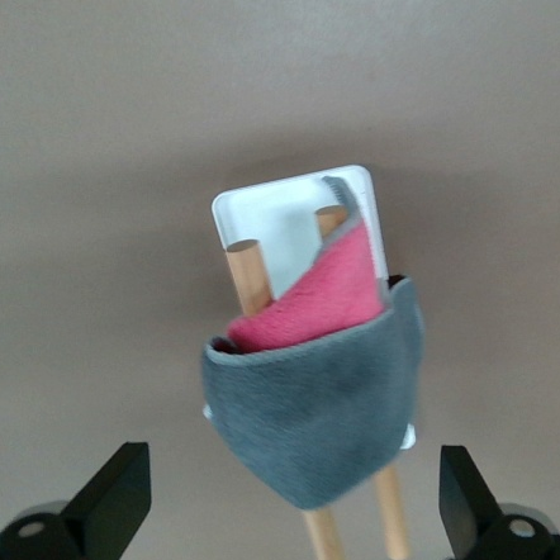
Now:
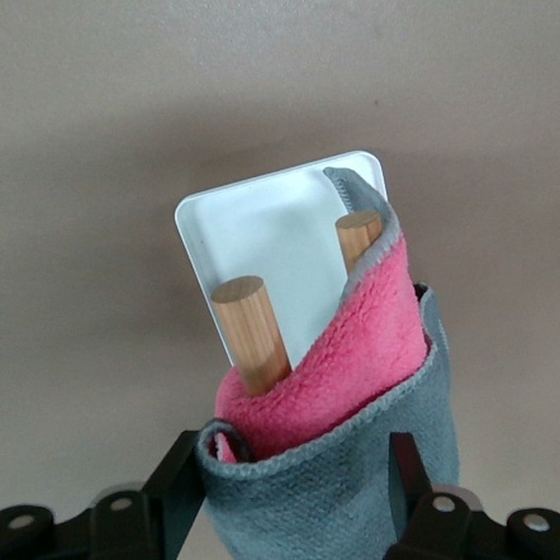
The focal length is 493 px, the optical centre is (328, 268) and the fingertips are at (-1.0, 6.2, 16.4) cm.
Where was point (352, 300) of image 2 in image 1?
[318, 261]
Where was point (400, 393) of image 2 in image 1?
[353, 333]
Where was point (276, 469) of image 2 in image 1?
[257, 362]
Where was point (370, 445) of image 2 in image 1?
[328, 366]
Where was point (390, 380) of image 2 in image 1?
[346, 322]
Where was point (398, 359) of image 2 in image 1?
[352, 307]
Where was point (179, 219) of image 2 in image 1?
[215, 209]
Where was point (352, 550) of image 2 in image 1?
[312, 440]
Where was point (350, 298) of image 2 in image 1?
[317, 259]
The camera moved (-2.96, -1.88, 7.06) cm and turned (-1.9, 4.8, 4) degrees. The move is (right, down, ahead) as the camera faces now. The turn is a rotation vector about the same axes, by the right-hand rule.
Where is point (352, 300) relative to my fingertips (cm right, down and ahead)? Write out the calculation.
In image 1: (318, 261)
Lens distortion: small
Corrected for the turn = (318, 261) rotated by (1.9, -4.8, -4) degrees = (275, 247)
Shift in x = 275 − 352 = -77 px
Pixels from centre = 275 − 328 = -53 px
Depth = (focal length × move right − pixels from centre × move ahead) ÷ shift = (493 × (-2.96) − (-53) × 7.06) ÷ (-77) = (-1459.28 − (-374.18)) ÷ (-77) = -1085.1 ÷ (-77) = 14.1 cm
Right of the camera = (x − centre x) × depth ÷ focal length = (352 − 328) × 14.1 ÷ 493 = 0.7 cm
Down from the camera = (y − centre y) × depth ÷ focal length = (300 − 268) × 14.1 ÷ 493 = 0.9 cm
From the fingertips = (right, down, depth) − fingertips = (0.7, 0.9, 14.1) − (-1.0, 6.2, 16.4) = (1.7, -5.3, -2.3) cm
Between the fingers? no
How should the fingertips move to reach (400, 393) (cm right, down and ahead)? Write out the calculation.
In image 1: (353, 333)
Lens distortion: small
Corrected for the turn = (353, 333) rotated by (1.9, -4.8, -4) degrees = (316, 316)
Shift in x = 316 − 400 = -84 px
Pixels from centre = 316 − 328 = -12 px
Depth = (focal length × move right − pixels from centre × move ahead) ÷ shift = (493 × (-2.96) − (-12) × 7.06) ÷ (-84) = (-1459.28 − (-84.72)) ÷ (-84) = -1374.56 ÷ (-84) = 16.4 cm
Right of the camera = (x − centre x) × depth ÷ focal length = (400 − 328) × 16.4 ÷ 493 = 2.4 cm
Down from the camera = (y − centre y) × depth ÷ focal length = (393 − 268) × 16.4 ÷ 493 = 4.2 cm
From the fingertips = (right, down, depth) − fingertips = (2.4, 4.2, 16.4) − (-1.0, 6.2, 16.4) = (3.4, -2.0, 0.0) cm
Between the fingers? no
